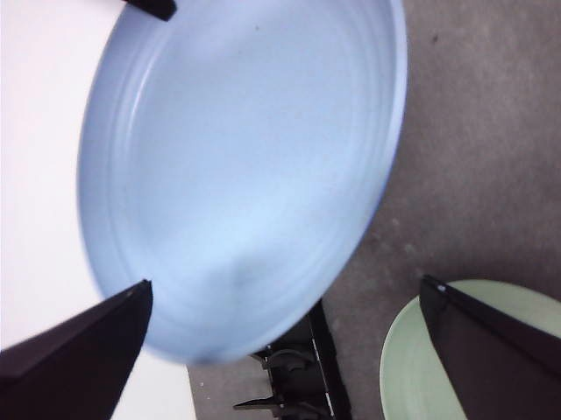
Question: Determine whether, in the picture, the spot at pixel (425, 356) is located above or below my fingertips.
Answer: In the picture, the spot at pixel (425, 356) is below the fingertips.

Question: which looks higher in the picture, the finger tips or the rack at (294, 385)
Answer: The finger tips are higher in the picture.

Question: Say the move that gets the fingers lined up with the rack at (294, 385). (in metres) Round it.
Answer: Slide 0.01 m right and 0.28 m down.

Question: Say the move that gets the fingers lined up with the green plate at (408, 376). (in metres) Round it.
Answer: Slide 0.10 m right and 0.18 m down.

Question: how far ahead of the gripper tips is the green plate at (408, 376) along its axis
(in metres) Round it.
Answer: Approx. 0.16 m.

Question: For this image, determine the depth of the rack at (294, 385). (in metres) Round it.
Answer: Close to 0.46 m.

